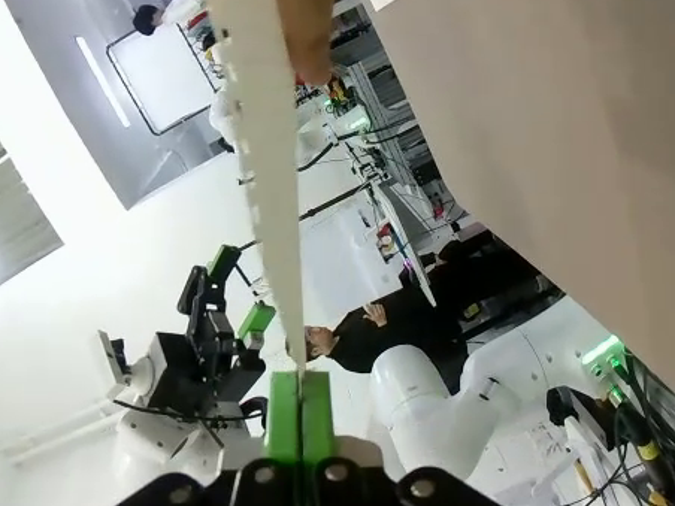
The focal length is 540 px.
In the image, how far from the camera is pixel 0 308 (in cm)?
381.4

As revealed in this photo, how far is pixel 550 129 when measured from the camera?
0.381 metres

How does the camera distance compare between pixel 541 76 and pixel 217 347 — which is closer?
pixel 541 76

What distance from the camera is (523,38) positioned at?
342 millimetres

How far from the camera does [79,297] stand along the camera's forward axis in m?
3.924

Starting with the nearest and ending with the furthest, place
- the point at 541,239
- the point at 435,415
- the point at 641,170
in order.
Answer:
the point at 641,170
the point at 541,239
the point at 435,415

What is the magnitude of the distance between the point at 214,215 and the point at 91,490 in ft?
8.065

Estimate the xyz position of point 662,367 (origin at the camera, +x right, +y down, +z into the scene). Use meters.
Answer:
(0.252, 0.088, 0.362)

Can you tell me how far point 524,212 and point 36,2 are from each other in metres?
4.401

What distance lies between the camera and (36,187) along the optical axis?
3.644 m

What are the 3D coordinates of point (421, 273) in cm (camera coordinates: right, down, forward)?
(35.9, 8.8, 228.8)

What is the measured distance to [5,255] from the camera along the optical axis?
12.536 feet

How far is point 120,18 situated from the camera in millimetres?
4717

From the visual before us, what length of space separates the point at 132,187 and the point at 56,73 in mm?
1108

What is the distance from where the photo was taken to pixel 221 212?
392.4 cm

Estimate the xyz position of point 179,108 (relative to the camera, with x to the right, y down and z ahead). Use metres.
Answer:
(-1.306, -1.213, 4.295)

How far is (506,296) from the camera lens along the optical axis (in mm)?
3192

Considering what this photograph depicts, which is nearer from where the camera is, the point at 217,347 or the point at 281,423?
the point at 281,423

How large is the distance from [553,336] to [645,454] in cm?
23.6

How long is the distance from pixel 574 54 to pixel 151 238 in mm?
3926

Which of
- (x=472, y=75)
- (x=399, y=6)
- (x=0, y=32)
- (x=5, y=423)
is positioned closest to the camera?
(x=472, y=75)

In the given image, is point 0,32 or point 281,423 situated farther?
point 0,32

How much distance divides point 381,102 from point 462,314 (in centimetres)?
126.7
